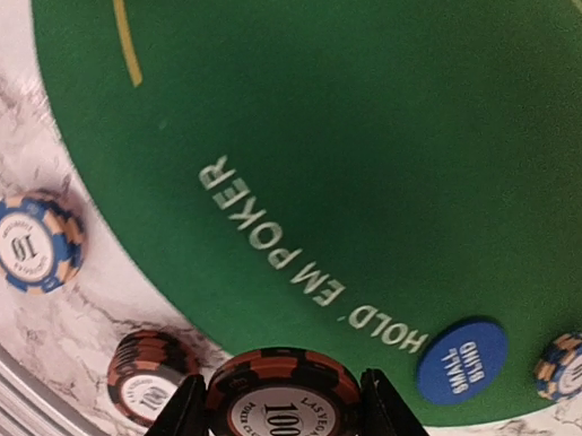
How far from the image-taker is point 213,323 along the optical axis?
0.15m

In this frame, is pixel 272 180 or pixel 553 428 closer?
pixel 272 180

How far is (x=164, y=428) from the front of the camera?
0.210 feet

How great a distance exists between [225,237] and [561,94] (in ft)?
0.50

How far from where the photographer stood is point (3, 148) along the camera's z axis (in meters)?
0.13

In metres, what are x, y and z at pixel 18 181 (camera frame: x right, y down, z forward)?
(-0.111, -0.014, 0.131)

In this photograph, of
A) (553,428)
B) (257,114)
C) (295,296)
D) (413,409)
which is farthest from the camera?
(553,428)

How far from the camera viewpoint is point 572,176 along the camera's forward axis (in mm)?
145

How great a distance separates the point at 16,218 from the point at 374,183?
13.4 centimetres

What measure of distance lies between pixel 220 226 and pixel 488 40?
0.12 m

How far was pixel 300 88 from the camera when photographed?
0.418 ft

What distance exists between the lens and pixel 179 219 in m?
0.14

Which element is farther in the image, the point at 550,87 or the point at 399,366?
the point at 399,366

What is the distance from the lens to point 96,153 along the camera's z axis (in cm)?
12.9

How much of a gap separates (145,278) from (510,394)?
0.20 metres

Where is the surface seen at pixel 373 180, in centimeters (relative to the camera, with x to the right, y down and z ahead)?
(3.0, -1.4, 13.9)

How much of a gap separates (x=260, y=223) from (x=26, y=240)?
0.293 feet

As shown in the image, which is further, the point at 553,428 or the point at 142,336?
the point at 553,428

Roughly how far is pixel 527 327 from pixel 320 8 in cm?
17.3

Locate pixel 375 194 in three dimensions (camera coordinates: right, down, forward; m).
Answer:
(0.031, -0.008, 0.140)

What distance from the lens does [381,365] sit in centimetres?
16.3

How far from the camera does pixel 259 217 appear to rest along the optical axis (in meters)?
0.14

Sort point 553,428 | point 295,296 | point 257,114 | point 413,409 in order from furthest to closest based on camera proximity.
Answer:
point 553,428, point 413,409, point 295,296, point 257,114
